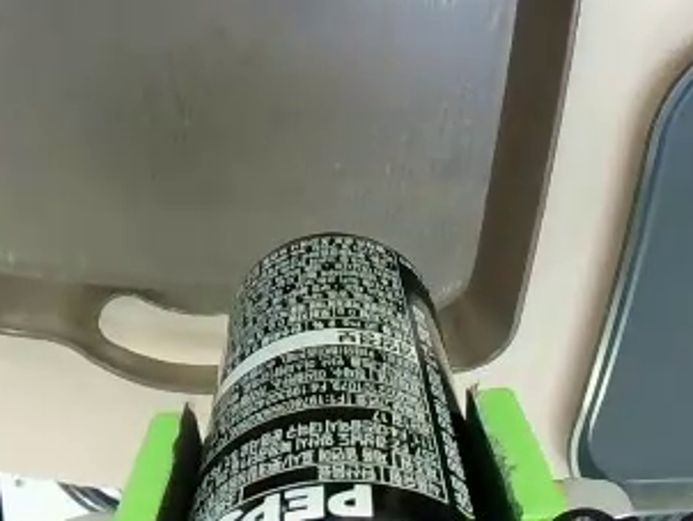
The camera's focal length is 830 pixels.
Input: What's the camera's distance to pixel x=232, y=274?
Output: 37.3 cm
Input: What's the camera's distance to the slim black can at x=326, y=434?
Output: 11.6 cm
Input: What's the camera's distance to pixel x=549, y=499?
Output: 10.8 cm
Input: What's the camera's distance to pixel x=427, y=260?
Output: 37.6 cm
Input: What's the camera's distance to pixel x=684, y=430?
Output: 43.1 cm
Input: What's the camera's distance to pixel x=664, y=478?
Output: 44.7 cm
